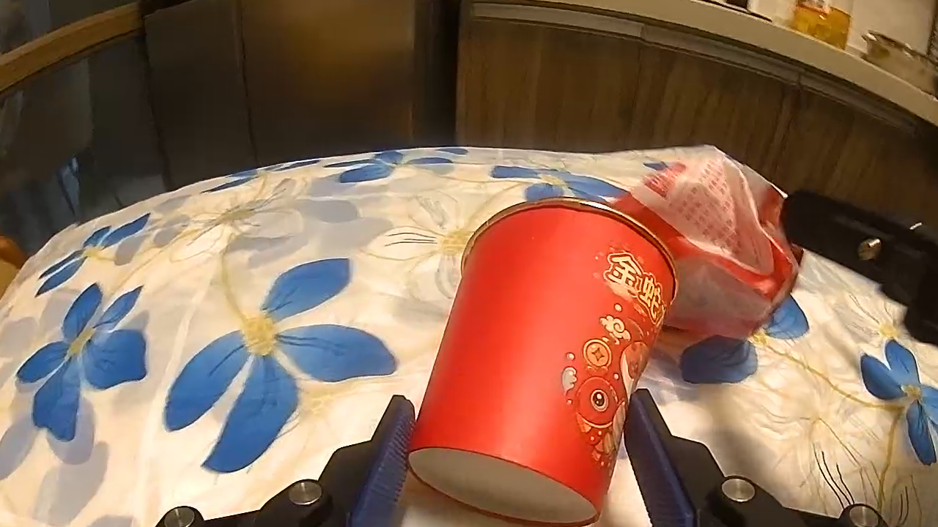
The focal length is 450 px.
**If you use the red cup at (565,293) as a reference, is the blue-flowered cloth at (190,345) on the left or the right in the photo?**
left

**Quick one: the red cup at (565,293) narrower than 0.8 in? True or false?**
false

